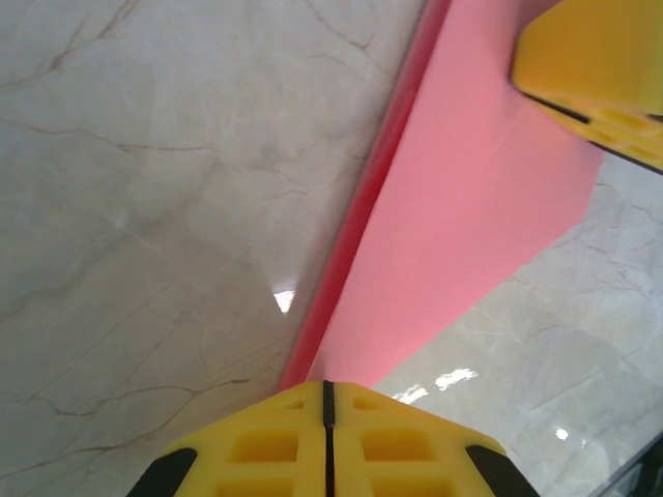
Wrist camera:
From the lens, point (249, 62) is about 7.3 centimetres away.
From the lens, point (26, 182) is about 6.0 centimetres away.
From the lens, point (574, 444) is about 20.8 centimetres away.
From the lens, point (441, 149) is about 10.3 centimetres away.
From the lens, point (518, 382) is about 15.8 centimetres away.
From the lens, point (351, 149) is about 9.0 centimetres away.
The camera sees point (242, 314) at a depth of 8.6 centimetres.
The 3D distance between point (249, 62) and point (518, 382) comes to 15.0 centimetres.
